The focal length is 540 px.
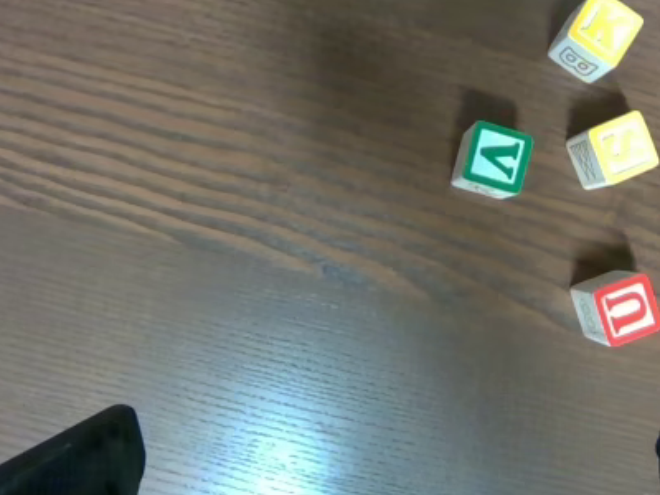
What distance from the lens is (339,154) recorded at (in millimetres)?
289

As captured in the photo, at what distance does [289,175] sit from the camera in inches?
11.45

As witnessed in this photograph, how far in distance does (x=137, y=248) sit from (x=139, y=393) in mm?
77

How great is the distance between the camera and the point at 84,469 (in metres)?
0.087

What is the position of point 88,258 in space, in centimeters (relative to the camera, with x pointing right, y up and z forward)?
(-12.5, -0.6, 29.7)

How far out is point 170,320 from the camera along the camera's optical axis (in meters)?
0.295

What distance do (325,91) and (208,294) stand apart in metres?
0.125

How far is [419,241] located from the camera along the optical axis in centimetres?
28.8

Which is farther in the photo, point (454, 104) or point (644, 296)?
point (454, 104)

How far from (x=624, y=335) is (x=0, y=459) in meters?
0.329

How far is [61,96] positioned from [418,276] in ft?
0.687

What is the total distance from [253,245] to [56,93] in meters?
0.128

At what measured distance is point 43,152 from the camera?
0.298 meters

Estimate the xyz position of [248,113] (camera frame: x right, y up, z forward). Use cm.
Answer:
(-4.2, 7.1, 29.2)

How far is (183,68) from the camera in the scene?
0.294 metres

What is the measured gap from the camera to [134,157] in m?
0.295

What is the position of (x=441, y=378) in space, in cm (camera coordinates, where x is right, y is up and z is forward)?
(6.1, -7.2, 28.8)

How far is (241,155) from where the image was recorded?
29.2 centimetres

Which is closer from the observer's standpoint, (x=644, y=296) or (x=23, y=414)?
(x=644, y=296)

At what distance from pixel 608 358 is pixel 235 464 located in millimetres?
213

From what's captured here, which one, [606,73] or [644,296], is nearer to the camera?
[644,296]
